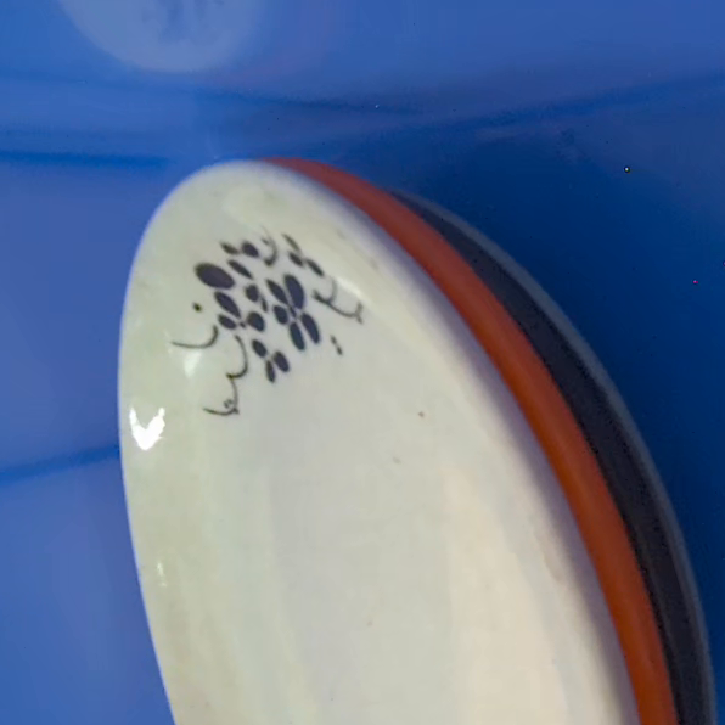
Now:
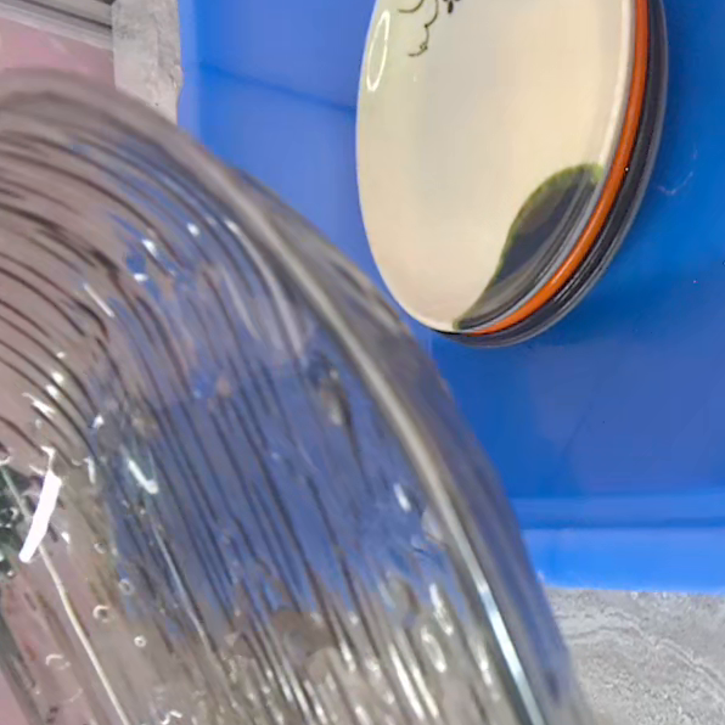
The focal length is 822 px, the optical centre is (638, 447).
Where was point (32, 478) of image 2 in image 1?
out of view
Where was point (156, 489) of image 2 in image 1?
out of view
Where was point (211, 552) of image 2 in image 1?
out of view
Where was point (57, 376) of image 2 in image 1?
out of view
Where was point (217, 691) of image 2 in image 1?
out of view
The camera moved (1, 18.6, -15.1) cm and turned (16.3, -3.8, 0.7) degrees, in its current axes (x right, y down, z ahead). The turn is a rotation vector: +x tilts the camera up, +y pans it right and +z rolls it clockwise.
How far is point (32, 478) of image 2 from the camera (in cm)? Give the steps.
Match in image 1: out of view, so can't triangulate
Depth ≈ 14.9 cm
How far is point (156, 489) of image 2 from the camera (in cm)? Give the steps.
Match in image 1: out of view, so can't triangulate
Depth ≈ 13.2 cm
